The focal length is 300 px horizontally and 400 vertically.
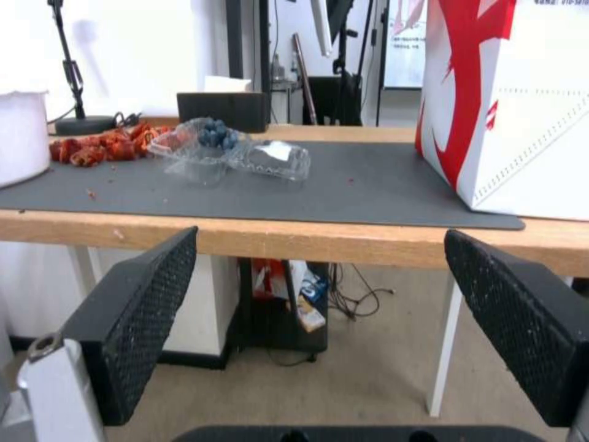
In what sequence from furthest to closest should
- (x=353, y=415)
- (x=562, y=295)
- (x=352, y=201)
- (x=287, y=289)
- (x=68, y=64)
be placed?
(x=287, y=289) > (x=353, y=415) > (x=68, y=64) > (x=352, y=201) > (x=562, y=295)

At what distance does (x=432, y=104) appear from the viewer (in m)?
0.413

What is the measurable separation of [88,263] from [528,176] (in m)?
1.274

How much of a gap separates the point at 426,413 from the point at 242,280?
2.609ft

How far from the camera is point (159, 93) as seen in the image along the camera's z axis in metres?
0.921

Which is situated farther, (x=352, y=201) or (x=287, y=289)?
(x=287, y=289)

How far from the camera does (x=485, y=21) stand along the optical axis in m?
0.291

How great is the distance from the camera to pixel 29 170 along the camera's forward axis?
0.422 m

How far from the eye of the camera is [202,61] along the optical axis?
940mm

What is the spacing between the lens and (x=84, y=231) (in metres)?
0.314

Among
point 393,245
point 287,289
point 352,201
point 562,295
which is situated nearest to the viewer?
point 562,295

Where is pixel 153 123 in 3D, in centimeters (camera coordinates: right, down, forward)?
(-43.0, -22.4, 90.2)

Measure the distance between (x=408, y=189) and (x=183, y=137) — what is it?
34.9 cm

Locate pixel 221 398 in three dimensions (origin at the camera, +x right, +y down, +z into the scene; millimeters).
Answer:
(-279, 504, 1128)

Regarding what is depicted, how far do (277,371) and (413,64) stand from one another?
2149 millimetres

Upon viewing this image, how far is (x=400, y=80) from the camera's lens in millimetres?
2481

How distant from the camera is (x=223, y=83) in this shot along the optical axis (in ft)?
2.636

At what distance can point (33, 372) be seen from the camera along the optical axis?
63mm

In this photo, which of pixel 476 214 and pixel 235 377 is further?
pixel 235 377

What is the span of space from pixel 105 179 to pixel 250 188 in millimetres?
222

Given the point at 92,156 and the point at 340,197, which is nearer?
the point at 340,197

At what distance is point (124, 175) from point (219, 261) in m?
0.732

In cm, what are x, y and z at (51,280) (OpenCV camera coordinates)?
(-102.3, 18.8, 124.4)
